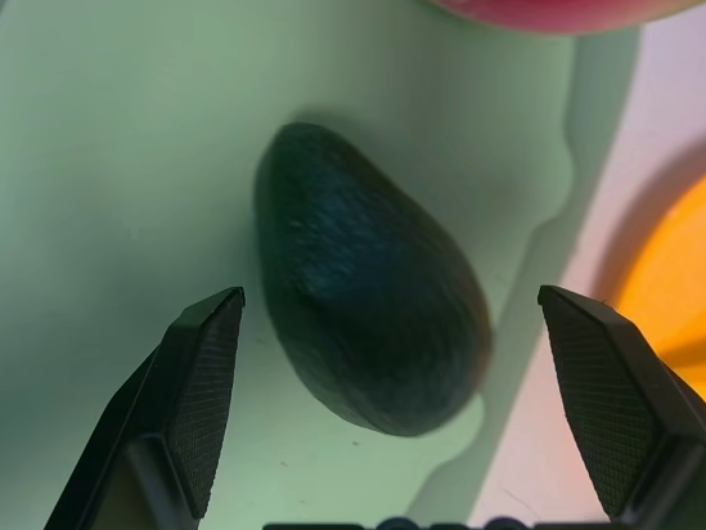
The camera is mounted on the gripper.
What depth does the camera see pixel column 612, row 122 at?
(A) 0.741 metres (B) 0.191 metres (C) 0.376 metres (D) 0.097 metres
B

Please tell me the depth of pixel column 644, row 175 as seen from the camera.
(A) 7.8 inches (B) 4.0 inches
A

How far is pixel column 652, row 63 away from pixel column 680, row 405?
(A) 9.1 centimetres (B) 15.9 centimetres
B

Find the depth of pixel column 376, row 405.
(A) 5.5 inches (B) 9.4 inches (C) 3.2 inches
A

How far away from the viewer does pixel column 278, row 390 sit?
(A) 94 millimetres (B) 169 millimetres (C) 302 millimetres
B

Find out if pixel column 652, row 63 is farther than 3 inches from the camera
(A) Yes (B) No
A

